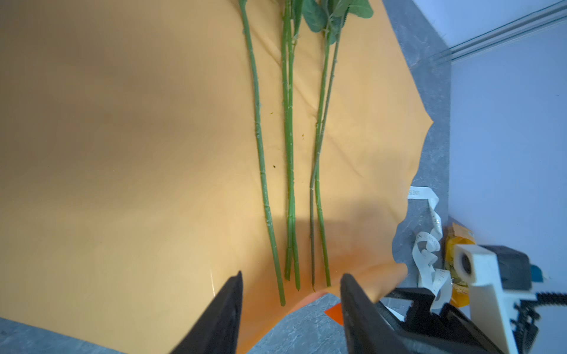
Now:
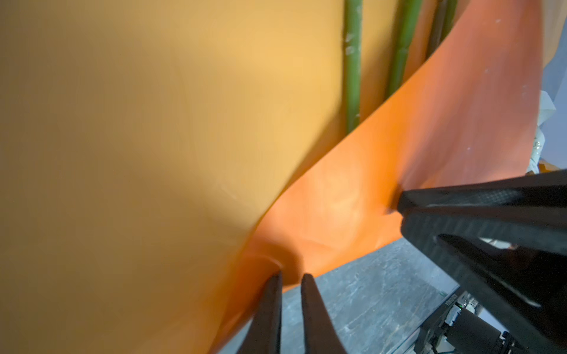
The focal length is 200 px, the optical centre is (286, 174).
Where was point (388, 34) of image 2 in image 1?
[283, 212]
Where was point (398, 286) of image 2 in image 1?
[334, 337]
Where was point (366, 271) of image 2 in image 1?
[301, 324]
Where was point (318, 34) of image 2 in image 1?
[252, 224]
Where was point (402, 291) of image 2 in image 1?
[340, 341]
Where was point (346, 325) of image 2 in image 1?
out of view
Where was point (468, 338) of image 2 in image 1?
out of view
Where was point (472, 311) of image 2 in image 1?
out of view
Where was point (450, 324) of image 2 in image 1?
out of view
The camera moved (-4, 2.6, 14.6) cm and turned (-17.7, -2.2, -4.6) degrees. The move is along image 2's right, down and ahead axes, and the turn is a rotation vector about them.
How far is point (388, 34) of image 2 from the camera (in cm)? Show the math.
Same point in image 1: (283, 212)
Lens distortion: small, but non-square pixels can throw off triangulation
Depth by eye ≈ 8.8 cm
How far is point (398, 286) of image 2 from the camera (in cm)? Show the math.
Same point in image 1: (334, 337)
Lens distortion: small, but non-square pixels can throw off triangulation
Depth by eye ≈ 19.2 cm
